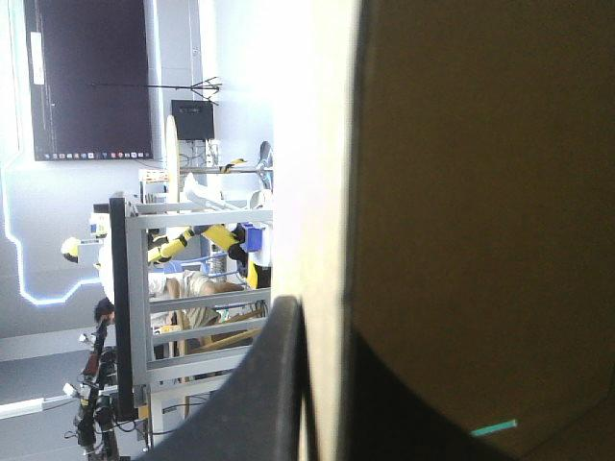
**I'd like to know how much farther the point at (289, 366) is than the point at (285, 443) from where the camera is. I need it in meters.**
0.02m

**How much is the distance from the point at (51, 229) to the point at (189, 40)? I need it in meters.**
1.95m

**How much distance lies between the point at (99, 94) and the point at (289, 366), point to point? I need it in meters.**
4.24m

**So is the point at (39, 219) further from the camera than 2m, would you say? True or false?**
true

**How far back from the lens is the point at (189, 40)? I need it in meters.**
4.13m

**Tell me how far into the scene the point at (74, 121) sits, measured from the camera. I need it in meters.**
3.83m

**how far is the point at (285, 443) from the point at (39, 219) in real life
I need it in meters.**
4.35m

